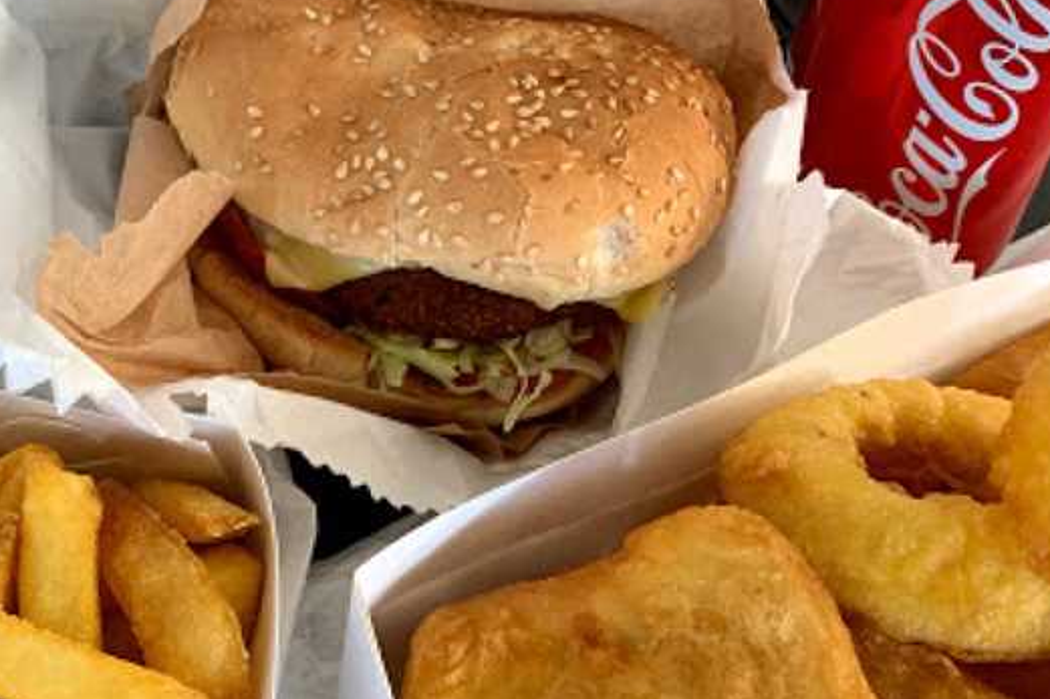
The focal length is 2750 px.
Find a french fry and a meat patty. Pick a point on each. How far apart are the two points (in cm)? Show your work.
French fry: pixel (15, 655), depth ≈ 48.0 cm
Meat patty: pixel (442, 307), depth ≈ 58.8 cm
Gap in the image plane ≈ 10.1 cm
Depth gap = 58.8 − 48.0 = 10.8 cm
Distance = √(gap in the image plane² + depth gap²) = √(10.1² + 10.8²) = 14.8 cm
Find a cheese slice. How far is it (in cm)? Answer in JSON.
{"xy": [343, 266], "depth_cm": 58.2}
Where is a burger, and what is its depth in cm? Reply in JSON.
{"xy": [444, 192], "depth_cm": 56.1}
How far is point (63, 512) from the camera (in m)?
0.495
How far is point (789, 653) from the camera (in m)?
0.502
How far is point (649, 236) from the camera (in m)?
0.567
